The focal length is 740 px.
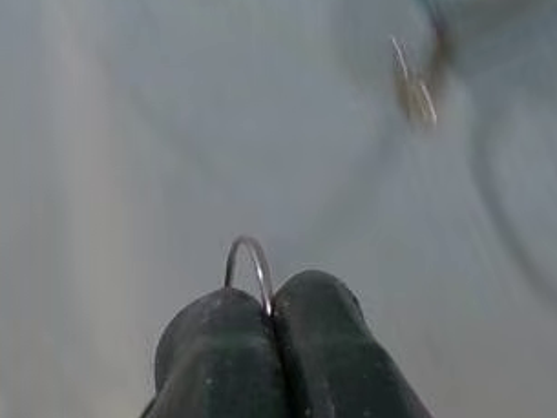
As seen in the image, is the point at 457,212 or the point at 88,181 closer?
the point at 457,212

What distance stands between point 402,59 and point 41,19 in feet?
0.37

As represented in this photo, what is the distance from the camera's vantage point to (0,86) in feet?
0.75

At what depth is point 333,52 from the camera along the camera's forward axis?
0.16 m

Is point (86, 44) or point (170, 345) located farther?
point (86, 44)

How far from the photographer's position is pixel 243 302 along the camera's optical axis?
9.3 cm

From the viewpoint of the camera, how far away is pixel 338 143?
16.5cm

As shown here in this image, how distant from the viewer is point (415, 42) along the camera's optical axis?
147mm

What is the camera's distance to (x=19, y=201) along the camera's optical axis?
23.9cm

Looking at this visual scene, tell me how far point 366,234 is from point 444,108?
0.110 ft

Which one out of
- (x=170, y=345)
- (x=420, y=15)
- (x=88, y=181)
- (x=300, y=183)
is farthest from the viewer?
(x=88, y=181)

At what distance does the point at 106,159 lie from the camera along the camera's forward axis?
210mm

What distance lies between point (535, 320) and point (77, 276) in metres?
0.14

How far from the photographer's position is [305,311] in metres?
0.09

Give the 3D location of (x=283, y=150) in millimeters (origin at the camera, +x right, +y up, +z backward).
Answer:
(1, 13, -174)

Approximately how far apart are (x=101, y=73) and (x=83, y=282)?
6.7cm

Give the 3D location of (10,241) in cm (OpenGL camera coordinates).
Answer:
(-9.1, -1.1, -24.8)

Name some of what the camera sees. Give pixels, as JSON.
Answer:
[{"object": "key ring", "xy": [249, 267]}]
